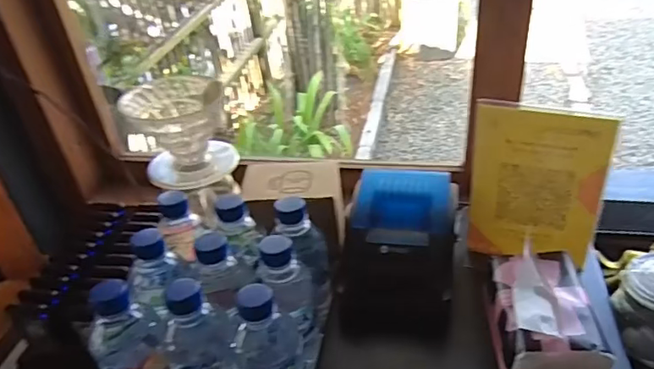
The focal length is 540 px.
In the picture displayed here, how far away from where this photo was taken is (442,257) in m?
0.58

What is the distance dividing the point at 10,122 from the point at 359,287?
58.2cm

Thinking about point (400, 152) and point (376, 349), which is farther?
point (400, 152)

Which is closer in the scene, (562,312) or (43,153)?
(562,312)

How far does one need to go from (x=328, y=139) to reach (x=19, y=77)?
2.03 meters

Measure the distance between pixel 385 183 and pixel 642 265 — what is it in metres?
0.32

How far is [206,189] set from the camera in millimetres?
665

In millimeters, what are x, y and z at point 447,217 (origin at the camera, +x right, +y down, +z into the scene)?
(143, 38, 618)

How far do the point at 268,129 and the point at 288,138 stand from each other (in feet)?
0.72

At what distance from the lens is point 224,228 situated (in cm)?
60.8

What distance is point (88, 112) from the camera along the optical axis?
36.55 inches

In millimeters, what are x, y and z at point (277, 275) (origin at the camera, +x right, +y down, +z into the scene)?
(-48, 91, 540)

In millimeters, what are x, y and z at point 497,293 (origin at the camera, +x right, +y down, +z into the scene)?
(176, 112, 532)

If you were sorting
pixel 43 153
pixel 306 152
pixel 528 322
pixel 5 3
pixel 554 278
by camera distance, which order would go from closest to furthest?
pixel 528 322 → pixel 554 278 → pixel 5 3 → pixel 43 153 → pixel 306 152

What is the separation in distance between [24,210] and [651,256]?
0.89 m

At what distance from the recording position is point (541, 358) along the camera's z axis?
460 mm

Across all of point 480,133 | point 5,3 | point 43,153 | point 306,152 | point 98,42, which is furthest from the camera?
point 306,152

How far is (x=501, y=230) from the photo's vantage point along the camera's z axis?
0.64 metres

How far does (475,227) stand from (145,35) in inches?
81.12

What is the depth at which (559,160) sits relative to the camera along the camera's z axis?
1.875 ft

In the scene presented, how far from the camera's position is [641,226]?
40.00 inches

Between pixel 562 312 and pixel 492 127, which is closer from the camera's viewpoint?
pixel 562 312

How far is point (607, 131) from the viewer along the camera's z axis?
537 mm
